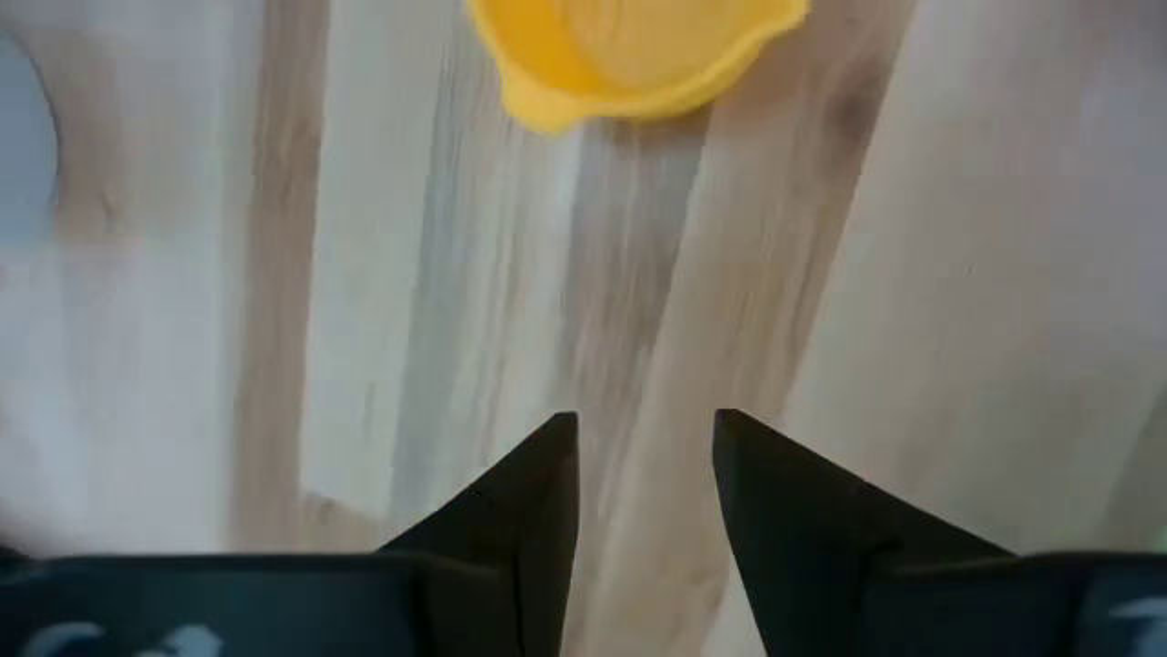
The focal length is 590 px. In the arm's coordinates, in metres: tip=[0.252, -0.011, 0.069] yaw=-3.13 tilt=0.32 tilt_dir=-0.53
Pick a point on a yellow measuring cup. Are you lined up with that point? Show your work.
Yellow measuring cup: at (597, 57)
Where the gripper would land: (692, 348)
Error right in the picture ≈ -0.028 m
Error up in the picture ≈ 0.086 m
Picture right, in the arm's axes = (cos(yaw), sin(yaw)) = (cos(-3.13), sin(-3.13)) = (-1.000, -0.012)
Picture up, in the arm's axes = (-sin(yaw), cos(yaw)) = (0.012, -1.000)
Move = error right × picture right + error up × picture up = -0.028 × (-1.000, -0.012) + 0.086 × (0.012, -1.000) = (0.029, -0.086) m
Target = tip + move = (0.252, -0.011) + (0.029, -0.086) = (0.281, -0.097) m
Distance to move = √(0.029² + (-0.086)²) = 0.091 m
Lined up (within 0.02 m)? 0.091 ≥ 0.02, so no
